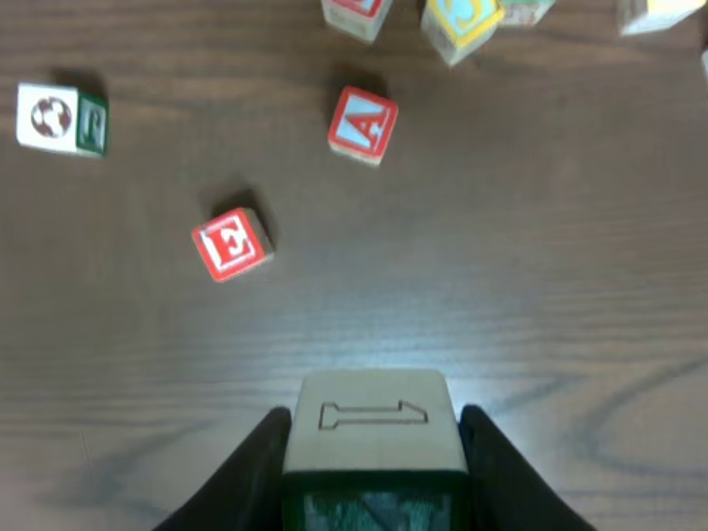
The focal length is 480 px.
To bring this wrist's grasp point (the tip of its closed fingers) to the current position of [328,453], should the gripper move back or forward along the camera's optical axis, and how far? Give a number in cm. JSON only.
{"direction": "back", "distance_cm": 2.0}

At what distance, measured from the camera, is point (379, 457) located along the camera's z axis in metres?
0.07

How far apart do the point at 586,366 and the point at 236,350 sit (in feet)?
0.69

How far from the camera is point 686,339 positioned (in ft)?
0.92

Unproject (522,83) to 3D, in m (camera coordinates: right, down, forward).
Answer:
(0.097, -0.104, 0.270)

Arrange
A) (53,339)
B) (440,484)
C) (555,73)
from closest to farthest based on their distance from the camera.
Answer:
(440,484), (555,73), (53,339)

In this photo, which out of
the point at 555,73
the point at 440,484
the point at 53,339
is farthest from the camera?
the point at 53,339

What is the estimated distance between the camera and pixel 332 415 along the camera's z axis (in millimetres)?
84

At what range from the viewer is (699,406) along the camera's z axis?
28.4 cm

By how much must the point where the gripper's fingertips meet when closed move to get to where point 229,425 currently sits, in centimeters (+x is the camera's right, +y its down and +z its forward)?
(-7.7, 6.4, 19.8)

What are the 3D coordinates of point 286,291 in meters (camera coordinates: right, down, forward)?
(-0.039, 0.015, 0.285)

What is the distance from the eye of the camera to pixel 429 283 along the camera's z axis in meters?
0.28

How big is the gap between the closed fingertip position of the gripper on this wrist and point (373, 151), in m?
0.18

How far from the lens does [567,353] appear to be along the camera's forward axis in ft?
0.93

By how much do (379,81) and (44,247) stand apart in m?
0.22

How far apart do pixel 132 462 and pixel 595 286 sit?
0.986 feet

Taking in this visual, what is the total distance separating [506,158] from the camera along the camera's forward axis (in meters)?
0.28

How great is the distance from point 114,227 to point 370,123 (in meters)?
0.16

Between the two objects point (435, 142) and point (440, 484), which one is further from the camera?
point (435, 142)

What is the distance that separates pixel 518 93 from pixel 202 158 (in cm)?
18.6

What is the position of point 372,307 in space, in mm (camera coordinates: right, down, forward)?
(11, 25, 285)

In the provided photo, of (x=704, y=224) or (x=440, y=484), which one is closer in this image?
(x=440, y=484)

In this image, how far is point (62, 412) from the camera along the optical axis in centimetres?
29.5

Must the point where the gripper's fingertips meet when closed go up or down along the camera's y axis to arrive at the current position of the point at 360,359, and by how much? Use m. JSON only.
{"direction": "down", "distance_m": 0.022}

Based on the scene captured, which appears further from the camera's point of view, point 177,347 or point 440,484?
point 177,347

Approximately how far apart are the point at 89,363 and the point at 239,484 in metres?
0.27

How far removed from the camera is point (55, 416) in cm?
29.5
